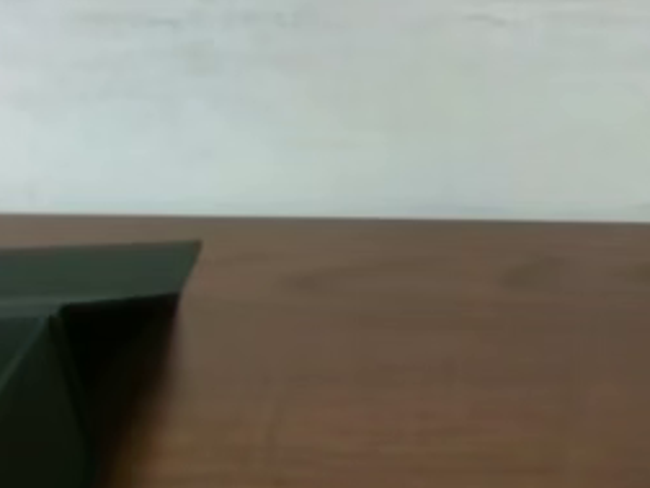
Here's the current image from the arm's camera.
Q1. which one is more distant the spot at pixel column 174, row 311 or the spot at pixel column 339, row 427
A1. The spot at pixel column 174, row 311

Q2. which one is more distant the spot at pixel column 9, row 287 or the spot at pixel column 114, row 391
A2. The spot at pixel column 9, row 287

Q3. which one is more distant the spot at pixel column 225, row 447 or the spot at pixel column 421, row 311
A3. The spot at pixel column 421, row 311

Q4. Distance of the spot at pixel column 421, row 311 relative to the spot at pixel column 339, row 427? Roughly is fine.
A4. Approx. 12 cm

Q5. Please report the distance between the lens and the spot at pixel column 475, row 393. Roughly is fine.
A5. Approx. 41 cm

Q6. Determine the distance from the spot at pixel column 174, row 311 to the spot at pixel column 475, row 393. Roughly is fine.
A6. Approx. 20 cm

